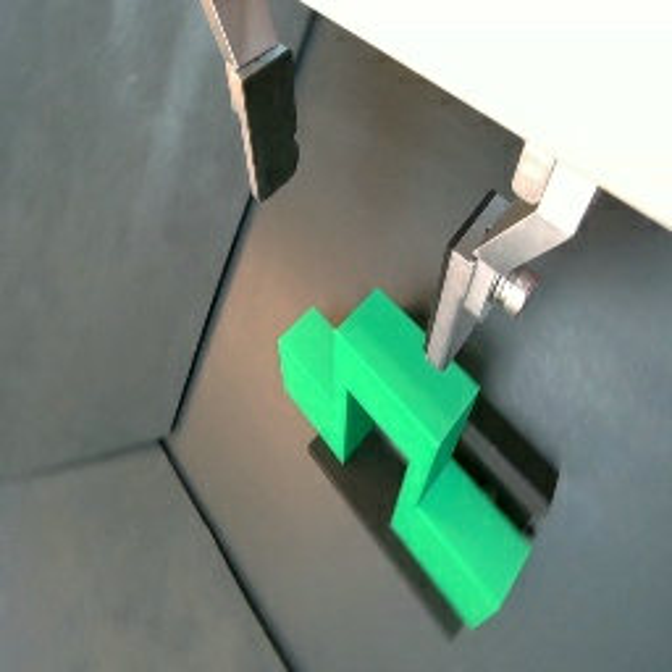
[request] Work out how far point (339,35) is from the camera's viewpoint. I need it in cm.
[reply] 29.2 centimeters, roughly.
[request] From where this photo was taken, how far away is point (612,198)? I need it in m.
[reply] I'd estimate 0.207 meters.
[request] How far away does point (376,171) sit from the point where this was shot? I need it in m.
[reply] It's 0.280 meters away.
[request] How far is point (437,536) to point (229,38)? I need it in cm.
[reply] approx 18.7 centimeters
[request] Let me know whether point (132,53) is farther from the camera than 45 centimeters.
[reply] No
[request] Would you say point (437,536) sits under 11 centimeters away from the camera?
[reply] No
